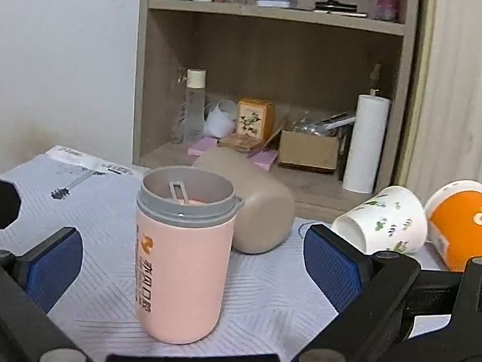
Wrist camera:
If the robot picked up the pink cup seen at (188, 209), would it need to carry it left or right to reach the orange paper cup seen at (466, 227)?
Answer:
right
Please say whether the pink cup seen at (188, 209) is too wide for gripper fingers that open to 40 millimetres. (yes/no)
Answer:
Yes.
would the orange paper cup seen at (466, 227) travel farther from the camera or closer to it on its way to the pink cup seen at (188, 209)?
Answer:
closer
